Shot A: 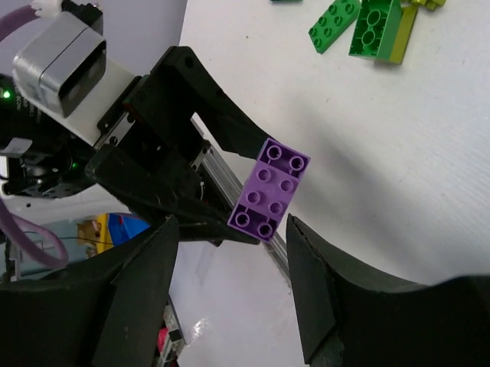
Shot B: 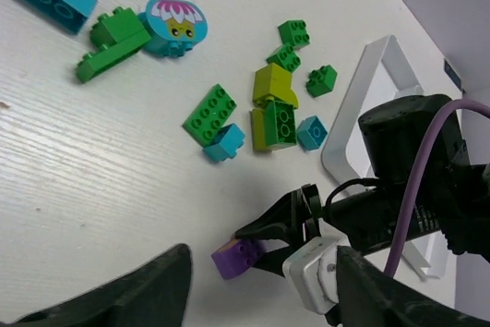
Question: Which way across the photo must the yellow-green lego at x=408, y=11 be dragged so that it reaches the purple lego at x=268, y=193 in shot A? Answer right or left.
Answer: Left.

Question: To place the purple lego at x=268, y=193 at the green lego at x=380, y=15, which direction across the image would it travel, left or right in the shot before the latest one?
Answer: Right.

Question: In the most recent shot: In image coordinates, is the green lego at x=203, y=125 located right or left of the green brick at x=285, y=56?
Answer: Left.

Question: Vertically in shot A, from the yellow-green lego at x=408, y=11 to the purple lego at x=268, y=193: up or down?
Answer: Down.

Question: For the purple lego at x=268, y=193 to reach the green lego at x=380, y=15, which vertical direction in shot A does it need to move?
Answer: Up.

